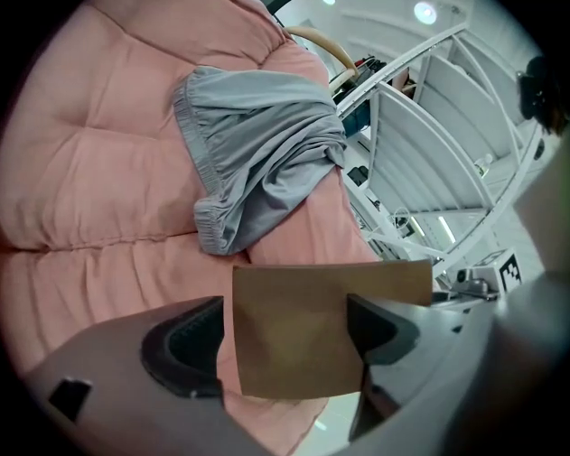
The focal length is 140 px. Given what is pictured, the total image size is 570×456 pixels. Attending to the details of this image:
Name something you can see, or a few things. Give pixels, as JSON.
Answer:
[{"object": "brown cover", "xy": [291, 330]}]

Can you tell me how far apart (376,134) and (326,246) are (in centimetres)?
79.7

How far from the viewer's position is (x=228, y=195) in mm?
164

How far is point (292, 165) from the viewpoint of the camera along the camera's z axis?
19.6 cm

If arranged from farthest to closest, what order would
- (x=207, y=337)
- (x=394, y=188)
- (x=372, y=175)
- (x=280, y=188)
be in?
(x=372, y=175) → (x=394, y=188) → (x=280, y=188) → (x=207, y=337)

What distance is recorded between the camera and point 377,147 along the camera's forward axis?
0.707 m

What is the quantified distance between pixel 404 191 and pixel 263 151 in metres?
1.153

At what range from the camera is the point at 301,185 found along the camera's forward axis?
189 millimetres

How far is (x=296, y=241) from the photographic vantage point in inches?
7.41

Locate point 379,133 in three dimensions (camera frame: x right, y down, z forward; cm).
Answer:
(50.2, -50.6, 54.9)

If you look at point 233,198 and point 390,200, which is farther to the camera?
point 390,200

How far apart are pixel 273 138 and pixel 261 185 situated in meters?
0.073

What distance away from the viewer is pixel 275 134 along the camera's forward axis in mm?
182

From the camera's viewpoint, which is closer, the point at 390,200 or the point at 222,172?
the point at 222,172

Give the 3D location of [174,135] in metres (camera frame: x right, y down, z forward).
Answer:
(-0.162, -0.135, 0.145)

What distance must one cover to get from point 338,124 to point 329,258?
0.246 meters

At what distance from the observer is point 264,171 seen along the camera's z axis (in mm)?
176

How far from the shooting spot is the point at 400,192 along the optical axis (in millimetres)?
890
